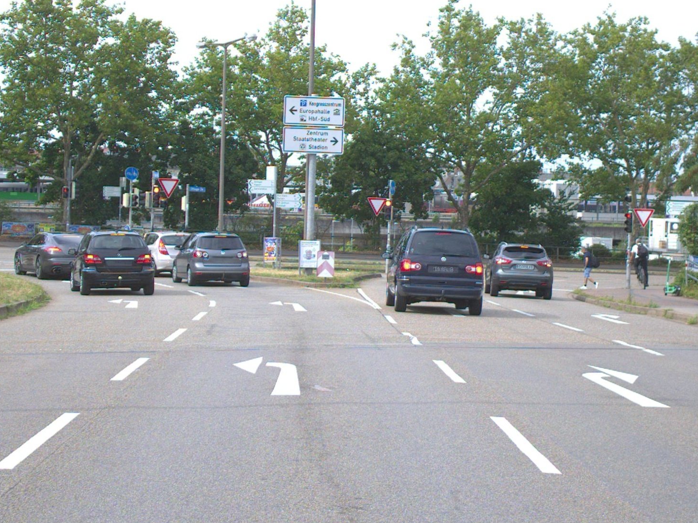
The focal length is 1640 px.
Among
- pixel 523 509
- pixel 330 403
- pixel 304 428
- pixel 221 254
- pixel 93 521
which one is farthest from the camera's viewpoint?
pixel 221 254

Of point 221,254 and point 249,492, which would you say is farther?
point 221,254

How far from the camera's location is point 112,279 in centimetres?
3920

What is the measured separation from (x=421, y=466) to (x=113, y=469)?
1.90 metres

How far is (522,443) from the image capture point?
11506mm

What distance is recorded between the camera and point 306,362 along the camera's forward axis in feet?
59.7

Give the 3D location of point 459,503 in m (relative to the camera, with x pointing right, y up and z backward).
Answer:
(0.60, -1.31, -8.97)

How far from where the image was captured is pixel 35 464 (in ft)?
33.3

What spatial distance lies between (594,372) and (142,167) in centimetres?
5759

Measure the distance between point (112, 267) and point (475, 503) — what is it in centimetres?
3072

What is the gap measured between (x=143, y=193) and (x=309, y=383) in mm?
59857

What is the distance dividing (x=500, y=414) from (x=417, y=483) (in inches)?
150

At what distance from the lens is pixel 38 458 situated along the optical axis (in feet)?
34.2

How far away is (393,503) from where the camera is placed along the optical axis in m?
8.88

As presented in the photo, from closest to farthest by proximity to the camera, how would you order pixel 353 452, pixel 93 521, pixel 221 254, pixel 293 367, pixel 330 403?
pixel 93 521
pixel 353 452
pixel 330 403
pixel 293 367
pixel 221 254

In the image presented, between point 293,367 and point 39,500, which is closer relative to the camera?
point 39,500

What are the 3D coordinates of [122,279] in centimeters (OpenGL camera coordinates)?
(-542, -43, -3922)

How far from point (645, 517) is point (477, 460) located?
2050mm

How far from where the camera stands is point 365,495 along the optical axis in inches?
363

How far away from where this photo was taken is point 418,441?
1149cm

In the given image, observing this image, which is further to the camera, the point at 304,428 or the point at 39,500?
the point at 304,428

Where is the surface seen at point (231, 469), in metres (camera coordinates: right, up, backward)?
(-0.72, -1.27, -10.06)

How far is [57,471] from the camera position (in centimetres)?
977
